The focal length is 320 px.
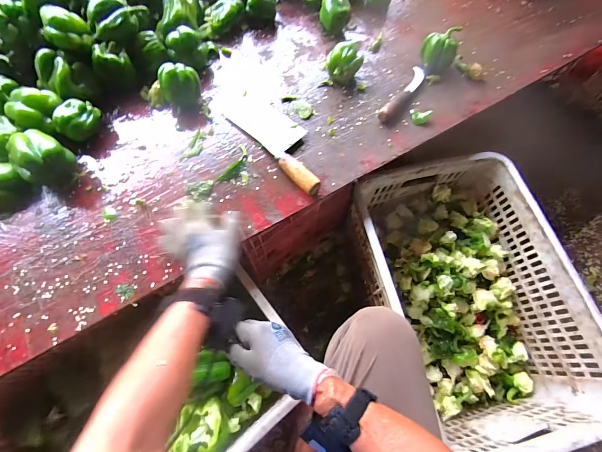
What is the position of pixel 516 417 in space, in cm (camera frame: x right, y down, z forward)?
(42.1, 37.4, 61.7)

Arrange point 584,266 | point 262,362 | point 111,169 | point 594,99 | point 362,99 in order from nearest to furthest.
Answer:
point 262,362, point 111,169, point 362,99, point 584,266, point 594,99

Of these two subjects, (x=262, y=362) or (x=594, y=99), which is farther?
(x=594, y=99)

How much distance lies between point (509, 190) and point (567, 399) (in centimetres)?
42.9

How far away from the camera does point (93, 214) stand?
1.771 feet

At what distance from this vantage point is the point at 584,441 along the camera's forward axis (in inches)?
18.96

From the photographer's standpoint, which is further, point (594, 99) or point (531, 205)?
point (594, 99)

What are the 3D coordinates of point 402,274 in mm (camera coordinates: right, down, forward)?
(232, 111, 723)

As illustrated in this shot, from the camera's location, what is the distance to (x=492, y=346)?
69.3 centimetres

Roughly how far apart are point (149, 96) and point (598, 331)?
92.7 centimetres

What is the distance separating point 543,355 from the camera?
0.673m

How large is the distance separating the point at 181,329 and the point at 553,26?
3.303 feet

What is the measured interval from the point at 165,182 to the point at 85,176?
5.51 inches

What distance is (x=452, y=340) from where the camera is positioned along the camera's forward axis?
0.733 metres

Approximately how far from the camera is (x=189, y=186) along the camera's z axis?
56.4 centimetres

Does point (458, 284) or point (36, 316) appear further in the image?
point (458, 284)

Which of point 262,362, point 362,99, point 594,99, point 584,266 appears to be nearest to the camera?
point 262,362

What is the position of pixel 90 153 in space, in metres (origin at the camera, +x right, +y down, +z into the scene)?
(-0.393, -0.136, 0.589)

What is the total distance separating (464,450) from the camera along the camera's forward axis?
534mm

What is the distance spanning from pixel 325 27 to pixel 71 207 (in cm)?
63.2

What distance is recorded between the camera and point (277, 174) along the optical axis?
570 millimetres

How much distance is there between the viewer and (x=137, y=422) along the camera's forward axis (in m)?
0.263

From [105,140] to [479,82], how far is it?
771 millimetres
